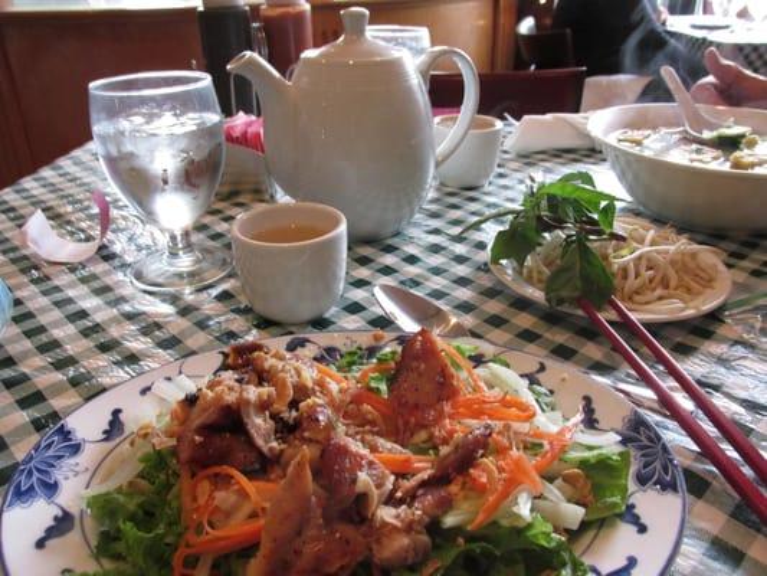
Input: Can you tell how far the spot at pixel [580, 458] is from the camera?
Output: Roughly 15.8 inches.
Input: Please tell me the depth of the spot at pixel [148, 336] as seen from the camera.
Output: Roughly 21.1 inches.
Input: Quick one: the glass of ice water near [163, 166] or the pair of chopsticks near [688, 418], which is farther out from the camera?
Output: The glass of ice water.
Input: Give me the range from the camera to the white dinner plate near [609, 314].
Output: Roughly 20.5 inches.
